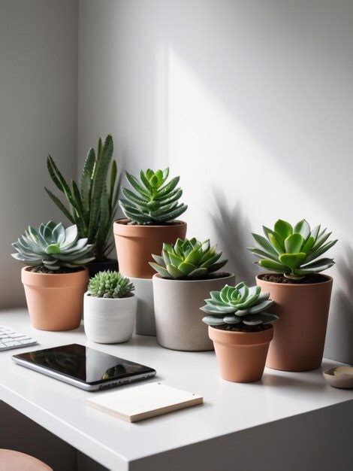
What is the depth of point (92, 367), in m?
1.257
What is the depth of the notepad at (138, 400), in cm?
108.5
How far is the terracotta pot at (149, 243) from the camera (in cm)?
153.0
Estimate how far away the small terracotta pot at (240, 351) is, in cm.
120.1
